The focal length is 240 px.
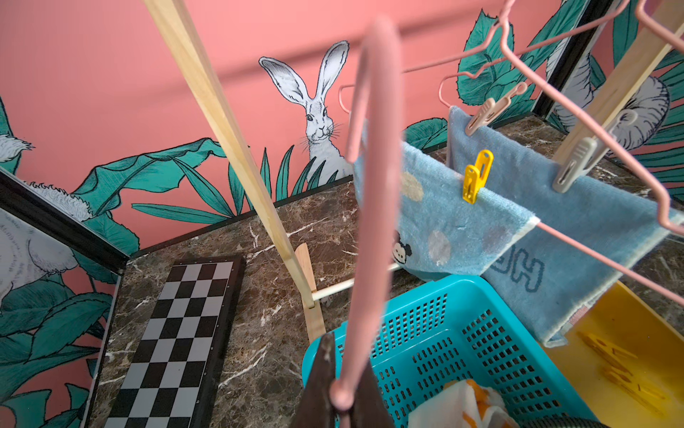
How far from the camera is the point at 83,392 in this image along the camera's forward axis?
0.418 meters

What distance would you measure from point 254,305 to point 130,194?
12.98 inches

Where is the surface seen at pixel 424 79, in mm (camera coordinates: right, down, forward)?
(200, -272, 542)

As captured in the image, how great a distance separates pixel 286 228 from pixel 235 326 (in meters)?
0.204

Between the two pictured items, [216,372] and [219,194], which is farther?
[219,194]

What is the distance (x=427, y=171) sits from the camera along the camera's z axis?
0.892ft

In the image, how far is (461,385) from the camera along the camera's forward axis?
292 mm

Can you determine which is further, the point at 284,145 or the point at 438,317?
the point at 284,145

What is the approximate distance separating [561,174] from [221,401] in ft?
1.688

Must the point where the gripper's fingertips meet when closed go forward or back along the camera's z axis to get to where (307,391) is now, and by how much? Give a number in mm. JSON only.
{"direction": "back", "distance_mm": 29}

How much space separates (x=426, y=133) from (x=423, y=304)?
463 mm

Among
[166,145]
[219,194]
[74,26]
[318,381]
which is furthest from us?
[219,194]

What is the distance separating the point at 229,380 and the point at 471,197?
1.389ft

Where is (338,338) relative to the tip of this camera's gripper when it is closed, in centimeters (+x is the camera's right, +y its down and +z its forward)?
(0.3, 9.9, 19.7)

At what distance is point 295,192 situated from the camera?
0.628m

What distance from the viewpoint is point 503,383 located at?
30.3 centimetres

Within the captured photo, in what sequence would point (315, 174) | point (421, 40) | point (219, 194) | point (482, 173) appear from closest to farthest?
point (482, 173) < point (421, 40) < point (219, 194) < point (315, 174)

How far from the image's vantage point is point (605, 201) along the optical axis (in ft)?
0.698

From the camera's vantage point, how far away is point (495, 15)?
0.500 metres

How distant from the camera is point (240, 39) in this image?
385 millimetres

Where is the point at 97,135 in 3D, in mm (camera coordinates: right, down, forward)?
(-401, -113, 401)

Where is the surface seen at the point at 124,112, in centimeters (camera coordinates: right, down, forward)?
(-34.8, -14.7, 39.4)

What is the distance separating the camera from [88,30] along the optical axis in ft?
1.053

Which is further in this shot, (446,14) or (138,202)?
(138,202)

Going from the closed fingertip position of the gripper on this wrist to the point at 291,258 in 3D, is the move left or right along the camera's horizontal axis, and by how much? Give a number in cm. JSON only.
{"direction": "left", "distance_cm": 5.2}

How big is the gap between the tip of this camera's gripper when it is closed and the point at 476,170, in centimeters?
18.5

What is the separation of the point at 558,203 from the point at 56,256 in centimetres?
78.9
